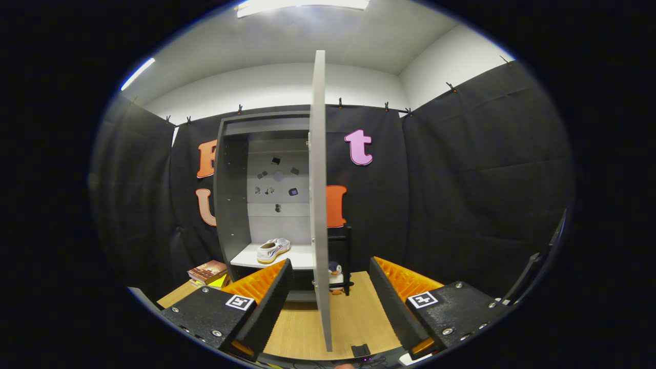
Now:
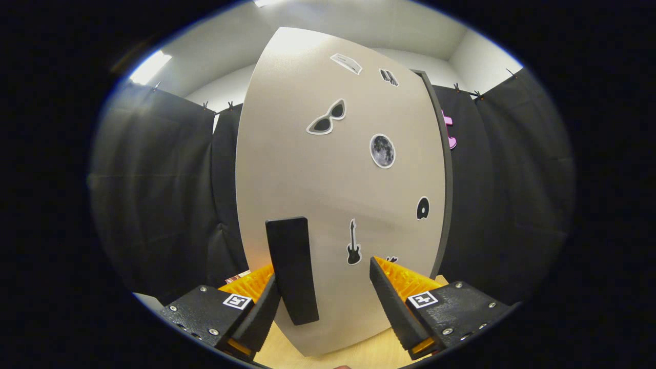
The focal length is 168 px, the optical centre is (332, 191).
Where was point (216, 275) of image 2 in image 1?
[179, 271]
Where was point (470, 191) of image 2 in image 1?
[383, 200]
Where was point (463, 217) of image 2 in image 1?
[376, 222]
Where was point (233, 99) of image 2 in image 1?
[190, 113]
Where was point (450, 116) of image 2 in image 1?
[370, 135]
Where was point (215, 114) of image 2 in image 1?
[175, 127]
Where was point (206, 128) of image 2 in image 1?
[167, 142]
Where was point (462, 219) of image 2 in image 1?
[376, 223]
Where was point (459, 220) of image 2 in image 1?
[373, 224]
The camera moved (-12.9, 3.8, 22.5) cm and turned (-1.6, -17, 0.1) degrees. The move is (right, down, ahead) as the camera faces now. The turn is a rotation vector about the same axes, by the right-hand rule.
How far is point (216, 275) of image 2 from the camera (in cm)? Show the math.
Same point in image 1: (179, 271)
Lens distortion: too large to triangulate
Estimated depth ≈ 73.3 cm
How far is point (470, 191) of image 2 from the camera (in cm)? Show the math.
Same point in image 1: (383, 200)
Lens distortion: too large to triangulate
Estimated depth ≈ 68.2 cm
